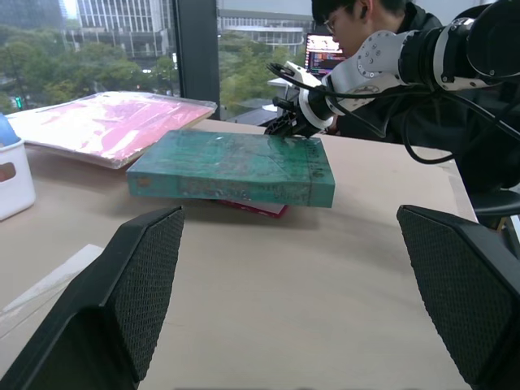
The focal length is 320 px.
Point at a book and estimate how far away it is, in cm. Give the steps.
Position in the image: (235, 166)
Edge pixels: (134, 163), (334, 177)
Size in the image = √((334 − 134)² + (177 − 163)²) = 200 px
Physical size ≈ 24.2 cm
Depth = focal length × physical size / size in the image = 320 × 24.2 / 200 = 38.7 cm
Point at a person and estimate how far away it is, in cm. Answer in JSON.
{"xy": [365, 20], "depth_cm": 74.1}
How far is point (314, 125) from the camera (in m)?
0.46
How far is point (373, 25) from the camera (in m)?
0.76
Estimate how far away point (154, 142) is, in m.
0.50
